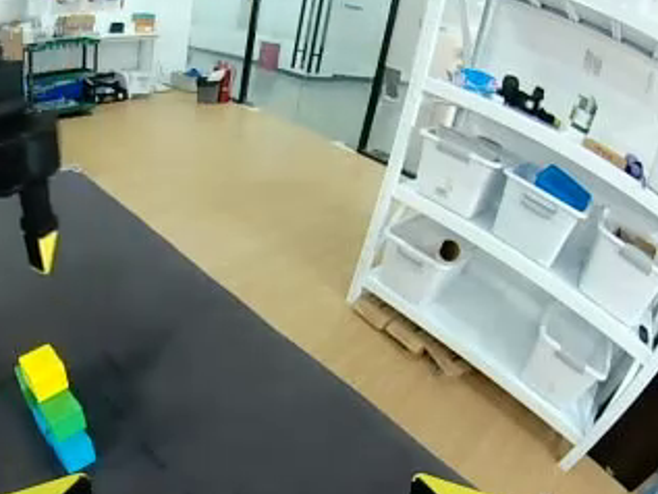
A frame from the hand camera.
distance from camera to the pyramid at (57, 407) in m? 0.28 metres
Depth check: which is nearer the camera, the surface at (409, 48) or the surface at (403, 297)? The surface at (403, 297)
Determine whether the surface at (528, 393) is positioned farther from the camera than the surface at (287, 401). Yes
